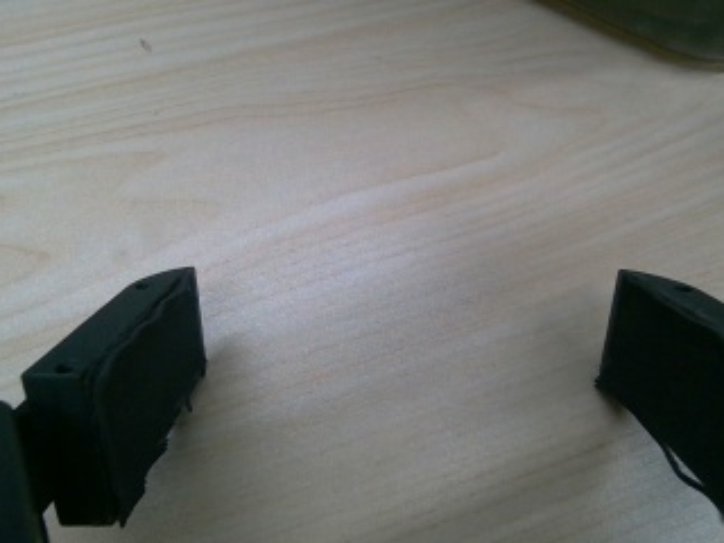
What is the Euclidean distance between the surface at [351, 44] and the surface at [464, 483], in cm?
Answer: 12.5 centimetres
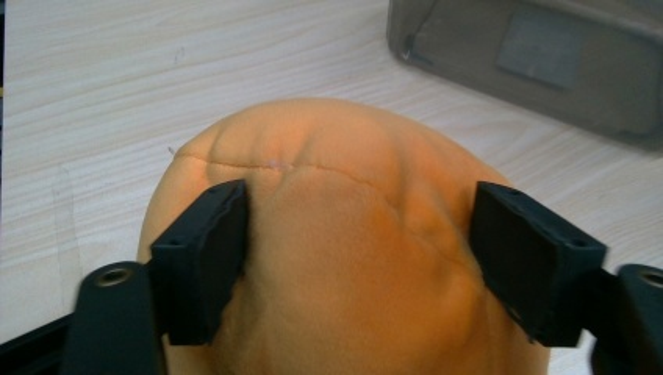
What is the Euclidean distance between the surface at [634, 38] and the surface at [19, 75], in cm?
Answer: 44.0 centimetres
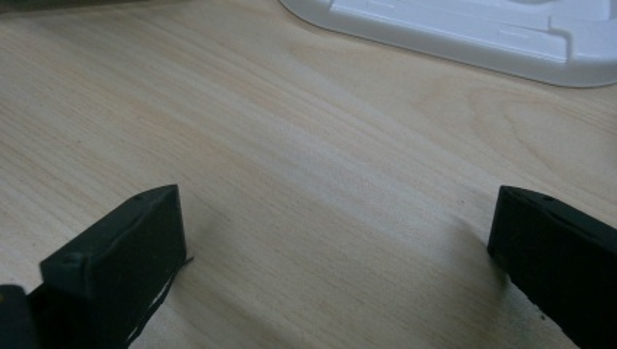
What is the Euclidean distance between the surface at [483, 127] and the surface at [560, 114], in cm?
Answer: 3.1 centimetres
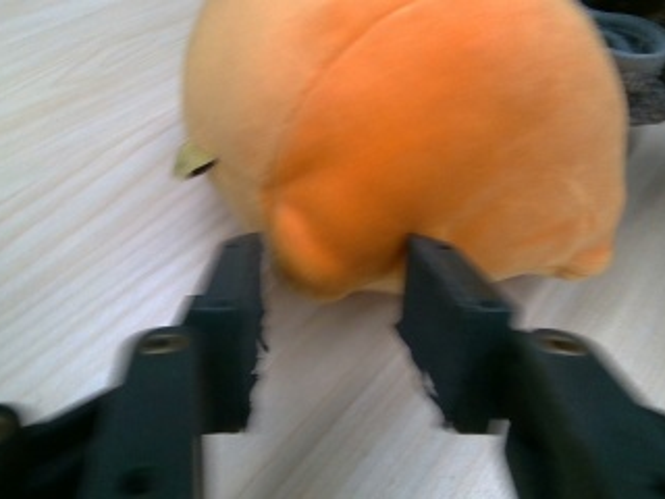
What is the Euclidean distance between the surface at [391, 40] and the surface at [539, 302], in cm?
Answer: 12.4 centimetres
